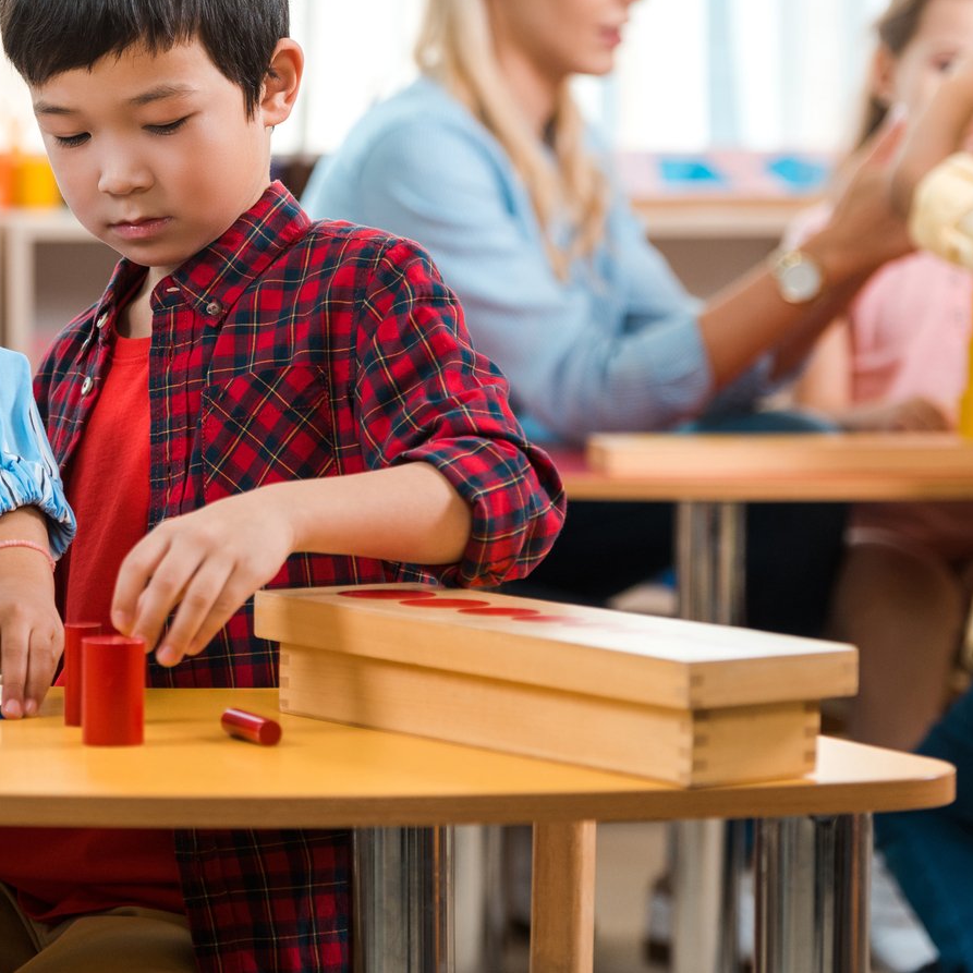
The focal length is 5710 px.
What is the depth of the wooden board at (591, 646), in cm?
294.6
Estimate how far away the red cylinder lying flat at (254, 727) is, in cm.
299.4
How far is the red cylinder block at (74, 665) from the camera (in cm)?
305.2
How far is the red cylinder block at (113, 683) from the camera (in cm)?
298.8
